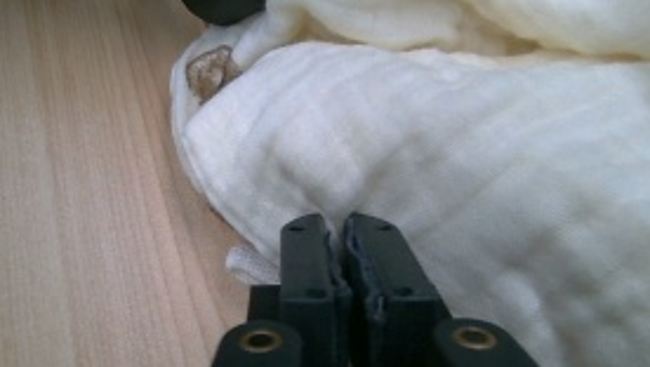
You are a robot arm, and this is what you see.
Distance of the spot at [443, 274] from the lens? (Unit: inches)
4

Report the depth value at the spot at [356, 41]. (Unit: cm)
13

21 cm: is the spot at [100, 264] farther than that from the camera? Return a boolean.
False

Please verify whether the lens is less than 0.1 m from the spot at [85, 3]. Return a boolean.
False

